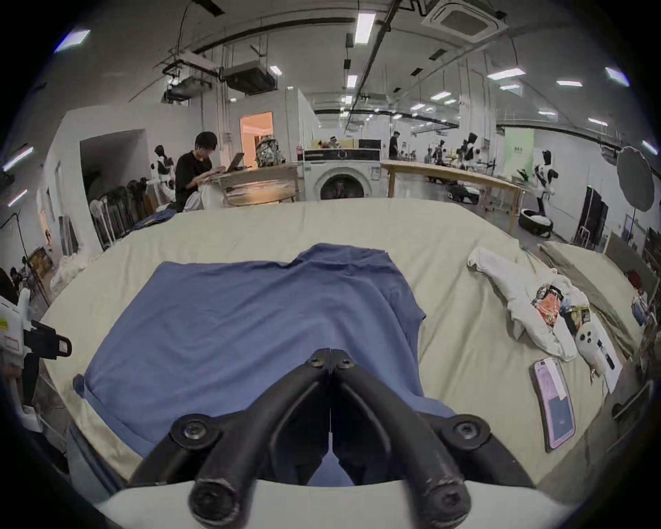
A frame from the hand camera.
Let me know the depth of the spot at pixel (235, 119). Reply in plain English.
The estimated depth of the spot at pixel (235, 119) from the camera is 476.4 cm.

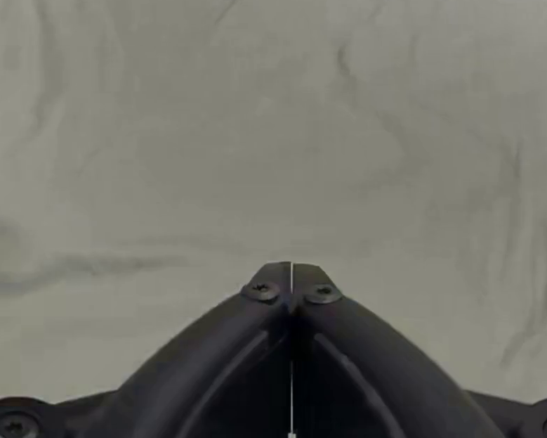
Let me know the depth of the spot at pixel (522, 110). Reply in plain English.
The estimated depth of the spot at pixel (522, 110) from the camera is 31.8 cm.

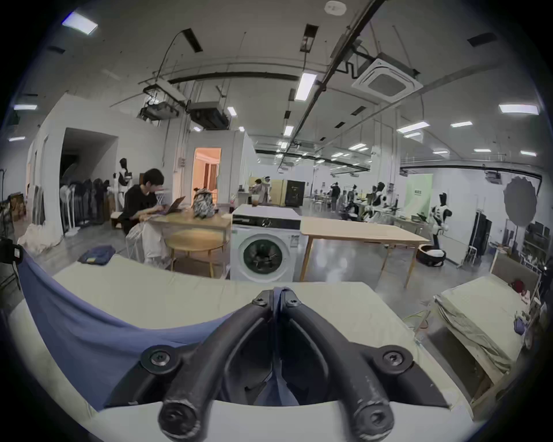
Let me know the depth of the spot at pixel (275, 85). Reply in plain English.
The estimated depth of the spot at pixel (275, 85) from the camera is 493.0 cm.

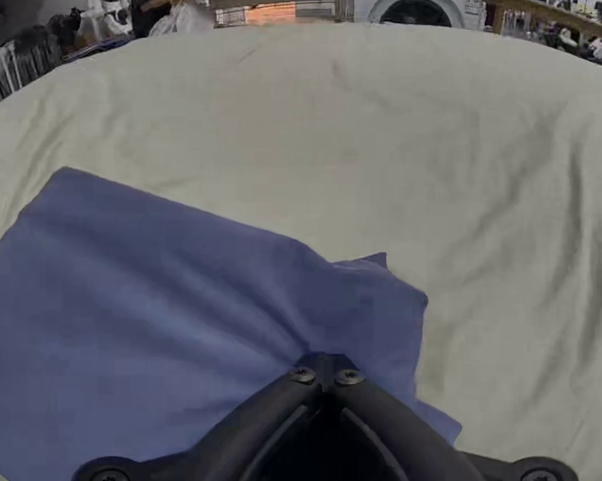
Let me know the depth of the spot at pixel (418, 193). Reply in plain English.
The estimated depth of the spot at pixel (418, 193) from the camera is 18.4 cm.

